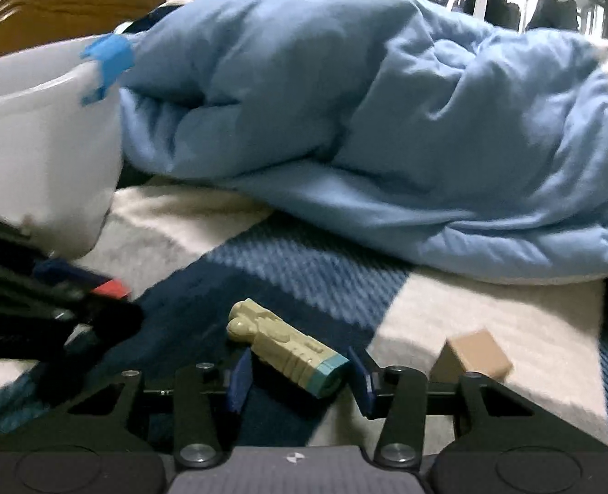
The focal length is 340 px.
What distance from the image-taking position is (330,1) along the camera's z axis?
0.21m

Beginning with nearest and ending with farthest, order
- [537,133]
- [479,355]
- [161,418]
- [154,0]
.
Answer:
[161,418] < [479,355] < [537,133] < [154,0]

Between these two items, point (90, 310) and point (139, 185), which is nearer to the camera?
point (90, 310)

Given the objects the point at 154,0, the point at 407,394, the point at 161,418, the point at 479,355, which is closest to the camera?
the point at 407,394

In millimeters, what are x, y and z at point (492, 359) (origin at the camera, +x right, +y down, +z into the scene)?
(94, 54, 145)

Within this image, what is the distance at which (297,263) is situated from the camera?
238mm

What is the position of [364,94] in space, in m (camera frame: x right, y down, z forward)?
(0.045, -0.113, 0.234)

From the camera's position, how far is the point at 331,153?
263 mm

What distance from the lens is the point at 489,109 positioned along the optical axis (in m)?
0.20

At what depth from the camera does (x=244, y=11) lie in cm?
21.9

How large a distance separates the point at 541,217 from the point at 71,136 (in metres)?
0.32

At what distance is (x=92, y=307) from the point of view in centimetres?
13.2

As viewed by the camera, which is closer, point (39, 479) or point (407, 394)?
point (39, 479)

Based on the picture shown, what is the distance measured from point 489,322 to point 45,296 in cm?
24.8

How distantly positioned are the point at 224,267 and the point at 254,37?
0.551 ft

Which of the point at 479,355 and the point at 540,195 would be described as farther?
the point at 540,195

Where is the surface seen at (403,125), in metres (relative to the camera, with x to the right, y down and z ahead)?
(0.071, -0.087, 0.228)

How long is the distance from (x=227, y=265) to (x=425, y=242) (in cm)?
14.2

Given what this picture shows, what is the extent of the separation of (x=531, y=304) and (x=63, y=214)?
1.111ft

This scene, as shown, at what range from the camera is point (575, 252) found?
0.19 meters

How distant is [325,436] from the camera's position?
13.3 cm

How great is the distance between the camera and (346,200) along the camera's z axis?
0.813 ft

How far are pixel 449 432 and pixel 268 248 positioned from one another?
17.5 centimetres
